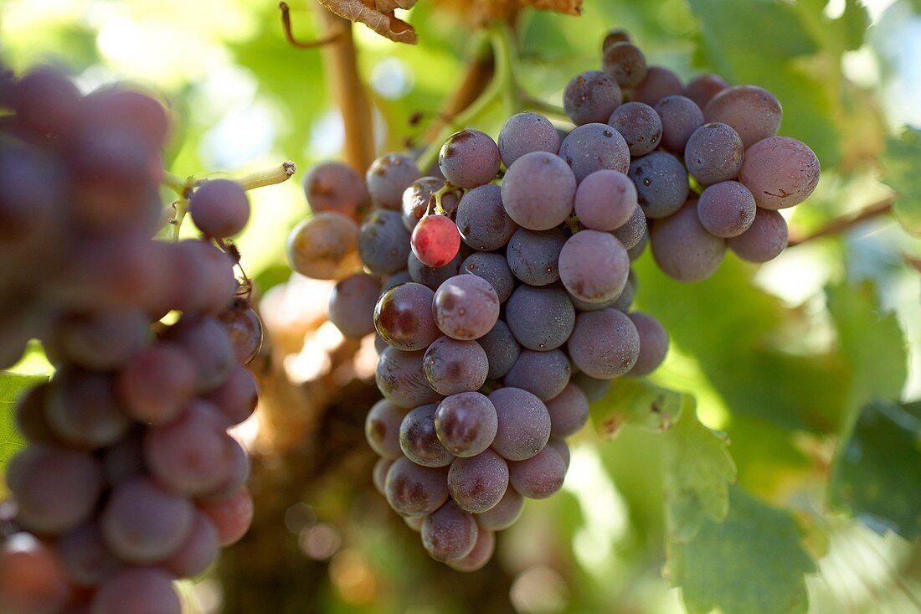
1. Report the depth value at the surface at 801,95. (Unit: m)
I'd say 0.290 meters.
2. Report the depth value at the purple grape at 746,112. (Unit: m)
I'd say 0.208 meters.
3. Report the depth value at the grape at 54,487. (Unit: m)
I'd say 0.152 meters.
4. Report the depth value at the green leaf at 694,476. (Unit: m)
I'd say 0.230 meters.
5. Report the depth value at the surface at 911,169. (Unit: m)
I'd say 0.250 meters.
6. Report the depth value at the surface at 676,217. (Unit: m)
I'd say 0.211 meters.
